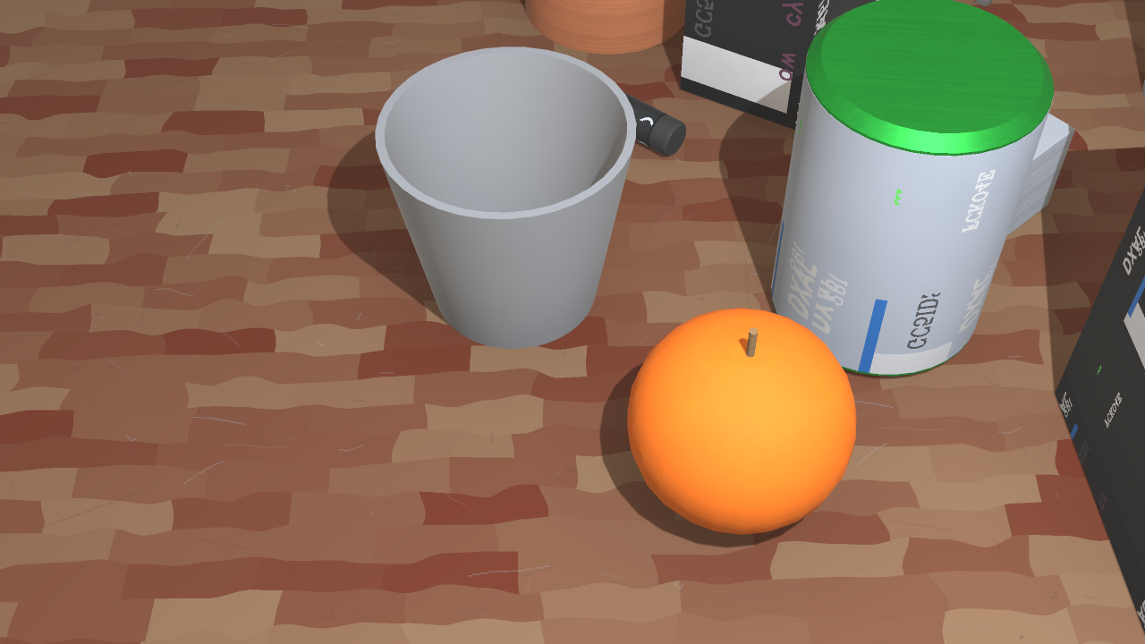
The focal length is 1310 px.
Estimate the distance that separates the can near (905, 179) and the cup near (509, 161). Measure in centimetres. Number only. 15.6
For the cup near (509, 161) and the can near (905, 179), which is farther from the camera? cup
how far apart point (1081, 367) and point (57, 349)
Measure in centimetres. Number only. 35.2
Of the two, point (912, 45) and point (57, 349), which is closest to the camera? point (912, 45)
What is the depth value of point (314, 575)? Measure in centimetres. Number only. 40.7
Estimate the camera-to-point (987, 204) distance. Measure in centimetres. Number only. 39.5
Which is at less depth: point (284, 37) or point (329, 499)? point (329, 499)
